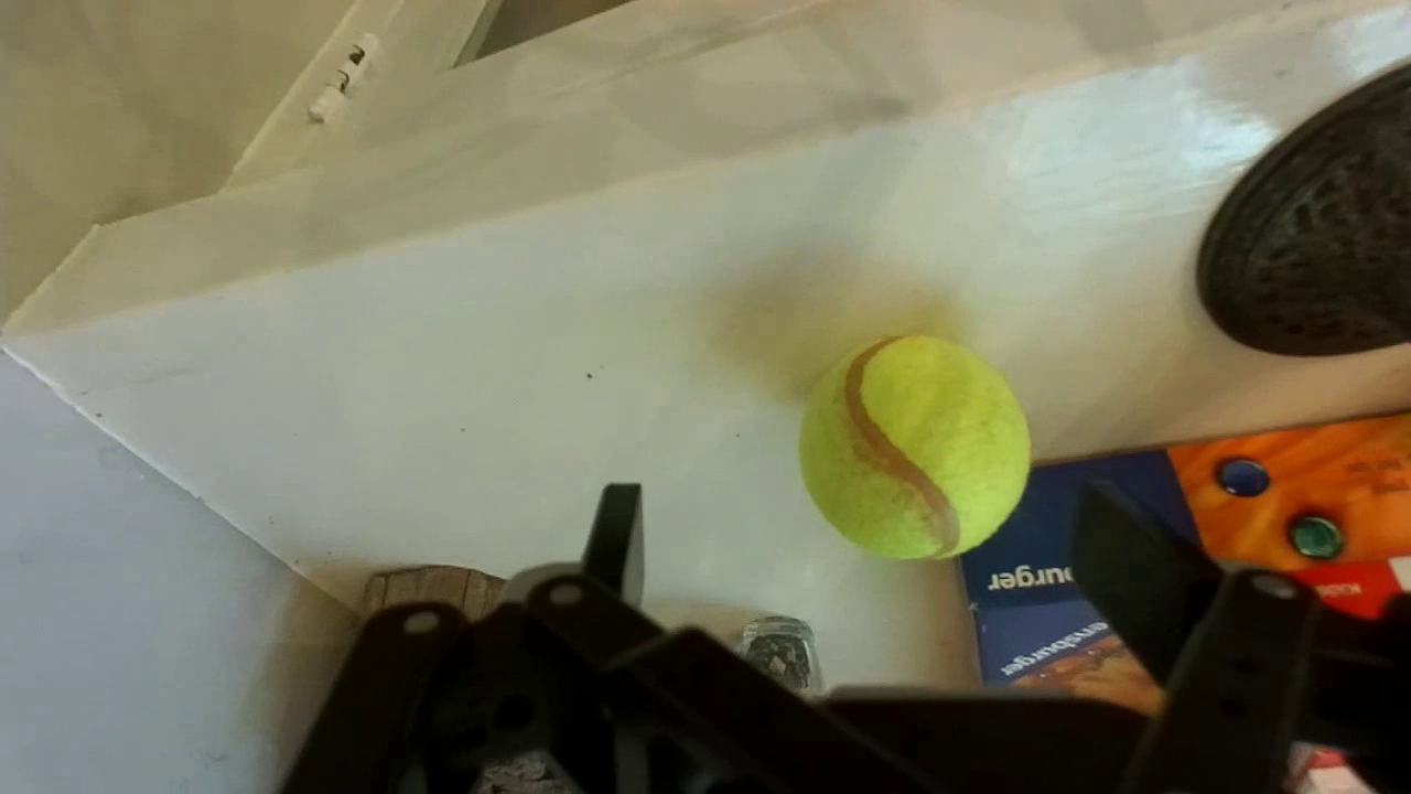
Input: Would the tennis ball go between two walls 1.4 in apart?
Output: No.
